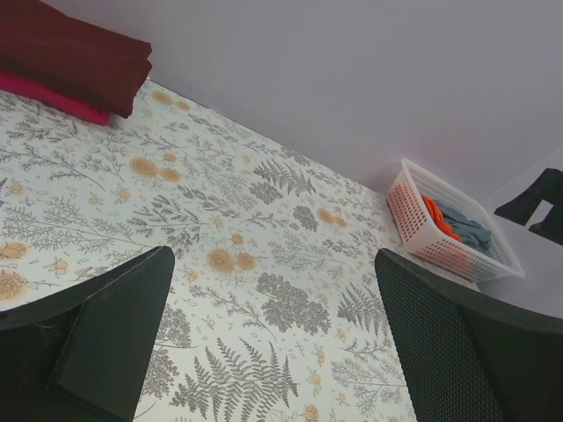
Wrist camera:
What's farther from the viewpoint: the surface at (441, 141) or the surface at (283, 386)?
the surface at (441, 141)

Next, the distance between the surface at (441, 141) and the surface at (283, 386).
approximately 70.3 cm

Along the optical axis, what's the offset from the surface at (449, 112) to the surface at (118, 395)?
approximately -68.4 cm

